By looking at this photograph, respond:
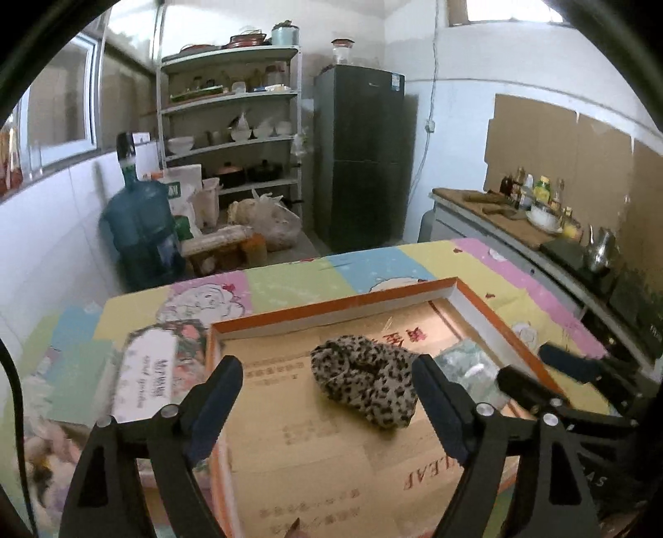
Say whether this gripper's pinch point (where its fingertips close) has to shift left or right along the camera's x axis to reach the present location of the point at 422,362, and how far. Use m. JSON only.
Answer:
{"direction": "right", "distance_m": 0.042}

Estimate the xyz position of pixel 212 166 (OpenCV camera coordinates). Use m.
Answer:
(-0.896, -0.942, 1.655)

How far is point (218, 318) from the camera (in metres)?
0.284

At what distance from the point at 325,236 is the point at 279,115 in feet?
3.520

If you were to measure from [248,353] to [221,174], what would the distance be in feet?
5.811

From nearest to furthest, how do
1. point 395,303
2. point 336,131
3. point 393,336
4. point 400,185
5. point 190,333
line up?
point 190,333 → point 393,336 → point 395,303 → point 336,131 → point 400,185

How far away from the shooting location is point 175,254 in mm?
811

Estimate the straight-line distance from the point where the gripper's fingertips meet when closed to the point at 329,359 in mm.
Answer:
75

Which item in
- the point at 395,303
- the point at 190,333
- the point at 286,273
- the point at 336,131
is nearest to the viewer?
the point at 190,333

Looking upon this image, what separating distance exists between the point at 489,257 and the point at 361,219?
5.350 feet

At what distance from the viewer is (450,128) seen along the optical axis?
1.374m

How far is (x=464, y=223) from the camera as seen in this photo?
0.945 metres

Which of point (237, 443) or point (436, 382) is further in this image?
point (237, 443)

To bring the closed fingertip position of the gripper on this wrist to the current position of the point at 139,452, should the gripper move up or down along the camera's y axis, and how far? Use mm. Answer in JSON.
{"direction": "down", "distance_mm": 19}

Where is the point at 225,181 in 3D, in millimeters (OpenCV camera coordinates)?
(-750, -775, 1619)

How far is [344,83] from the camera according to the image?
127.5 centimetres

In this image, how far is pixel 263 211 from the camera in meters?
1.004

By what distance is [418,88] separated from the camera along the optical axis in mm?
1457

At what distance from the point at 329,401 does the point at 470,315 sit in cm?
19.9

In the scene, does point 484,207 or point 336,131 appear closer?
point 484,207

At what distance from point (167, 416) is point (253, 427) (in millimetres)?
133

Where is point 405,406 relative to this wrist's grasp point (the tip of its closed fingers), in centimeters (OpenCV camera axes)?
(5.7, 5.2, 3.7)

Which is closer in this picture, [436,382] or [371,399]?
[436,382]

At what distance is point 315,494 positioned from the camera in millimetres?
136

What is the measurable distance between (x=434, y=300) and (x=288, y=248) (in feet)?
2.609

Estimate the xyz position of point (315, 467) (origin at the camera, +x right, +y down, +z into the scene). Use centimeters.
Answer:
(-1.0, 13.1, 15.3)

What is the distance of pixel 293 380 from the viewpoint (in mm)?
218
